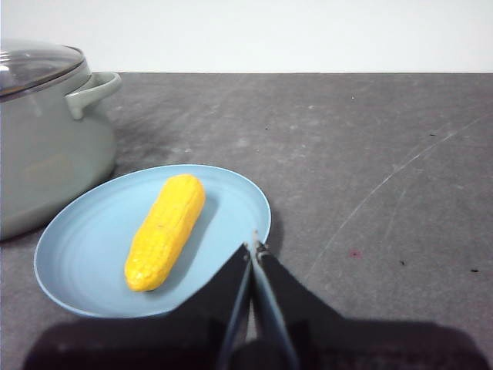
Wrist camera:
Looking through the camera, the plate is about 13 in away.
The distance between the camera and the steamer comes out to 12 in.
